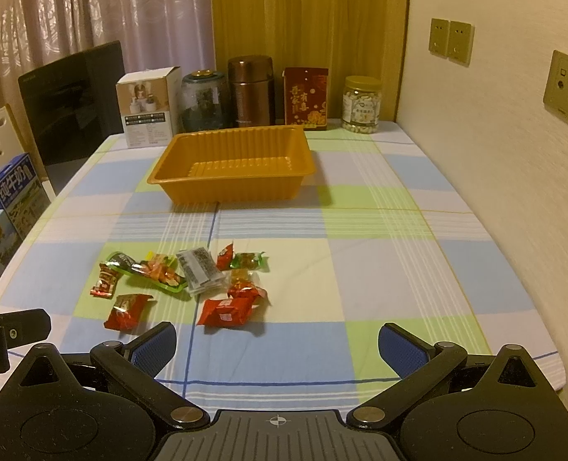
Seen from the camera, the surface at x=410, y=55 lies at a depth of 27 inches.
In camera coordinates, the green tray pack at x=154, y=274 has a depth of 14 inches.
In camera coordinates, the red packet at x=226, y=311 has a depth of 13 inches.
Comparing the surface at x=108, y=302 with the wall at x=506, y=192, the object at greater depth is the wall at x=506, y=192.
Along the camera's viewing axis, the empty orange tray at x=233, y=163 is 25 inches out.
